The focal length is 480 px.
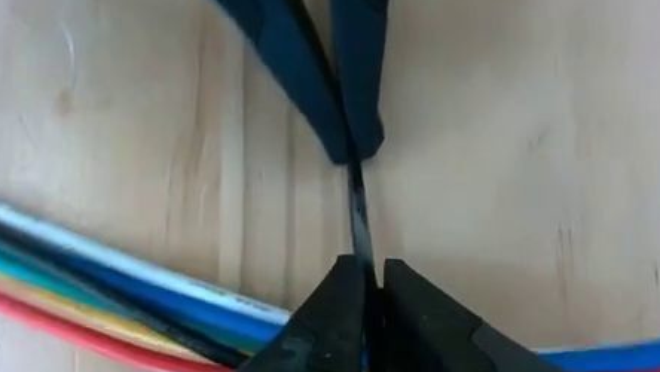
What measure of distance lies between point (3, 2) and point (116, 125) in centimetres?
4.8

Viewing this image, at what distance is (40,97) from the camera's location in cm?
12.7

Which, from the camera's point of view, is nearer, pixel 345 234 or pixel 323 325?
pixel 323 325

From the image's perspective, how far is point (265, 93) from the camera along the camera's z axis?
127 millimetres

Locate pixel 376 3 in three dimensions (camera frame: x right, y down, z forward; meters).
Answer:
(0.009, -0.036, 0.095)

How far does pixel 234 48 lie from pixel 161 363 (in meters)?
0.081

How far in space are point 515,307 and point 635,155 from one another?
0.050 metres

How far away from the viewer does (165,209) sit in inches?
4.82

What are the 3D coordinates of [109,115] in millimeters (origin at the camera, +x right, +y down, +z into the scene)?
(-58, -19, 127)

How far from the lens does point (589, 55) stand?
0.128 m

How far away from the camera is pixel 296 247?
0.395 feet

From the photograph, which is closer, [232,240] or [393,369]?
[393,369]

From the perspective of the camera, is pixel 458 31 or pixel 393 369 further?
pixel 458 31

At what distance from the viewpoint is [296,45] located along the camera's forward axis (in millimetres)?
101

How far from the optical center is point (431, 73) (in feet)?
0.418

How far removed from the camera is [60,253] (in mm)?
118

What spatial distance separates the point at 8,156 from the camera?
125 millimetres

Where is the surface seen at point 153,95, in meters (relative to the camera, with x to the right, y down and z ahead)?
(-0.047, -0.024, 0.127)

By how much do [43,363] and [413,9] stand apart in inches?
5.17

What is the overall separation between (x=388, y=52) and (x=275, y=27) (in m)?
0.040
